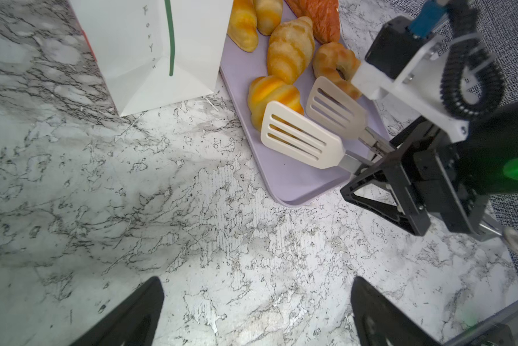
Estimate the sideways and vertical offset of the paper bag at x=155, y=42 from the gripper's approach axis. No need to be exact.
Left by 8 cm / up by 11 cm.
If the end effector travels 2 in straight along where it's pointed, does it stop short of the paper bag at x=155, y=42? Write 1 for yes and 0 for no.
1
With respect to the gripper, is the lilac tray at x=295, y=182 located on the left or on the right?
Right.
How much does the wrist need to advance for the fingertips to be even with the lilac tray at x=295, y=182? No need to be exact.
17 cm.
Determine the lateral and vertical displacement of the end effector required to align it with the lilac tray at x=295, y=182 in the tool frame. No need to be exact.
Right by 6 cm / down by 4 cm.
